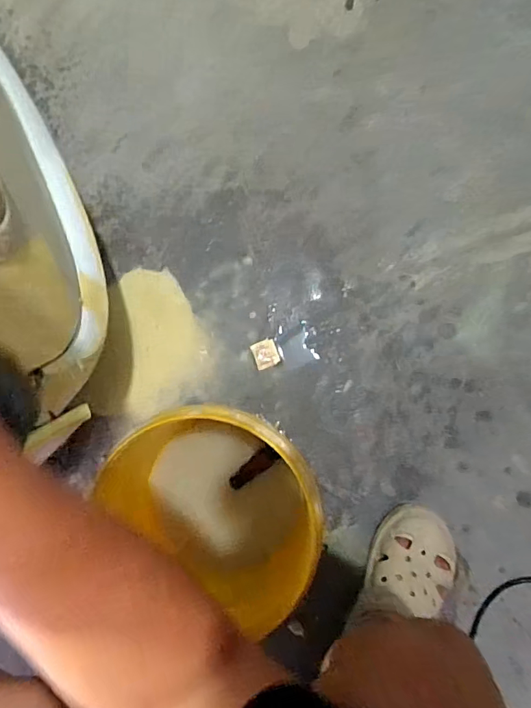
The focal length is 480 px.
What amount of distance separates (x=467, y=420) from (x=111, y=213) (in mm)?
675

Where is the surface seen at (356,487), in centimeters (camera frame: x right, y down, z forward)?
(14.5, 21.2, 76.7)

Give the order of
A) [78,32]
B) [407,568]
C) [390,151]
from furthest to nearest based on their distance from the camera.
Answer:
[78,32]
[390,151]
[407,568]

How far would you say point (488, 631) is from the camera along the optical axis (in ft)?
2.486

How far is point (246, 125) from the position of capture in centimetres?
79.1

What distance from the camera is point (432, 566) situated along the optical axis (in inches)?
27.41

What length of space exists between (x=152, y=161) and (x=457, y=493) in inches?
29.07

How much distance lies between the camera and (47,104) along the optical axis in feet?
2.735

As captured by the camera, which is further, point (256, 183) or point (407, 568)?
point (256, 183)

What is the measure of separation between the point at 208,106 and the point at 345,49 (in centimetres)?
24.6

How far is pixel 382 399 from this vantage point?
0.774 m

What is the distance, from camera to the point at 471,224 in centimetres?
76.7

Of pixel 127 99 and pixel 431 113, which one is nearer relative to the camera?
pixel 431 113

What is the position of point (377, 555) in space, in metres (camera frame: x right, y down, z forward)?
(0.167, 0.299, 0.718)

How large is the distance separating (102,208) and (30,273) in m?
0.432

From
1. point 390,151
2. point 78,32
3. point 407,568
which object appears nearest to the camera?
point 407,568

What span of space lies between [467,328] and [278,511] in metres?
0.415

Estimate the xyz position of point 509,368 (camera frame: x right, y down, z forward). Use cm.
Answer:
(39.2, 2.3, 77.3)

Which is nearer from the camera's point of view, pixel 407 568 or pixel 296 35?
pixel 407 568

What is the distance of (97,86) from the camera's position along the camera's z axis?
0.826m

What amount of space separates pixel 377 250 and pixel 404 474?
1.199ft

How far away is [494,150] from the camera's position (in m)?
0.727

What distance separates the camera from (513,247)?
0.734 meters
